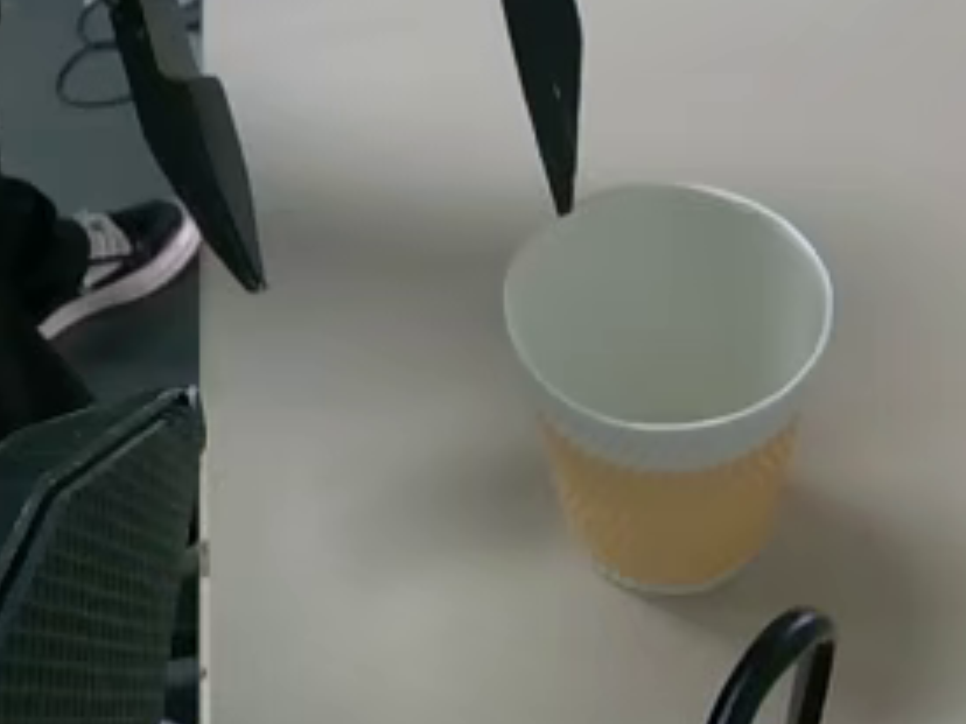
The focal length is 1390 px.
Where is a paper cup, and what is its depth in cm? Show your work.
Position in the image: (663, 306)
Opposite edges: (633, 187), (747, 562)
Span in the image = sqrt((747 - 633)^2 + (562 - 187)^2) = 392 px
Actual span ≈ 9.8 cm
Distance = focal length * actual span / span in the image = 1390 * 9.8 / 392 = 34.8 cm
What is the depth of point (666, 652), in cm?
34.1
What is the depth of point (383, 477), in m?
0.382
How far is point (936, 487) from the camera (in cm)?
36.3
